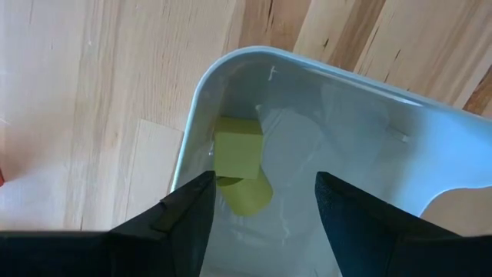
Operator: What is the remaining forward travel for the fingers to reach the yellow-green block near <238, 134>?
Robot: 4.1 cm along the approach axis.
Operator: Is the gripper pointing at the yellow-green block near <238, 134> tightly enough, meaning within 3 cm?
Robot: Yes
